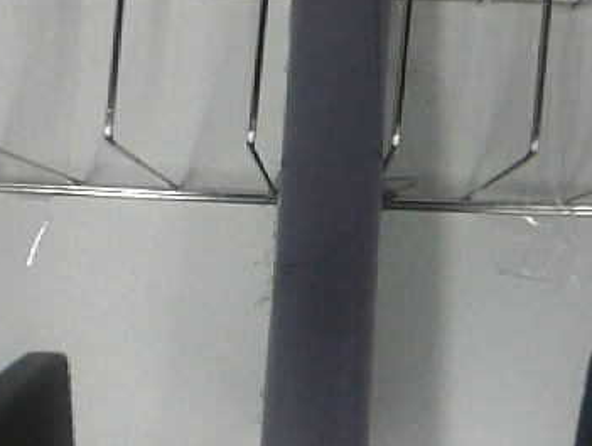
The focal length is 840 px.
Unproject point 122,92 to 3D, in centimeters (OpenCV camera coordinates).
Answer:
(-6.7, -5.0, 32.6)

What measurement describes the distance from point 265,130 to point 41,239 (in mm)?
95

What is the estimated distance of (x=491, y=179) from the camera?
1.055 feet

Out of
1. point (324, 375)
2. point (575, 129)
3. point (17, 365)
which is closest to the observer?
point (17, 365)

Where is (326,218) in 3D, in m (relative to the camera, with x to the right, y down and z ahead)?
(0.008, -0.001, 0.225)

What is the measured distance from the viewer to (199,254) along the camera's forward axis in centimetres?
32.6

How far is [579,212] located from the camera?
0.323 meters

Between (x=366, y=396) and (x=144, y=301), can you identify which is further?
(x=144, y=301)

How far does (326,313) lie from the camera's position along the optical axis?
0.218 metres

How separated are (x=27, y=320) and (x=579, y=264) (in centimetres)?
21.2

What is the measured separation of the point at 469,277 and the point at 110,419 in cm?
14.7

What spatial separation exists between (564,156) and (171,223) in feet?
0.505

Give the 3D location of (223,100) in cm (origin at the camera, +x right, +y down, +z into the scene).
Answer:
(-2.8, -4.7, 32.5)

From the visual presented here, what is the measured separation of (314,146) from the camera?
0.230 metres

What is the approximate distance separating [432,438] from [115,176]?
6.19 inches

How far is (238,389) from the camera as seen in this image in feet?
1.067

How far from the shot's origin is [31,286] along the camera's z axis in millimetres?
327

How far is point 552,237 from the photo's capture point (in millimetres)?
323

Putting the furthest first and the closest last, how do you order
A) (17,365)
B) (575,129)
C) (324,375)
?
(575,129), (324,375), (17,365)

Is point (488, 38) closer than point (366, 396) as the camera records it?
No

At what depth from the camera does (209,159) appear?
326 millimetres

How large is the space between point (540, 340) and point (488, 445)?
0.146ft
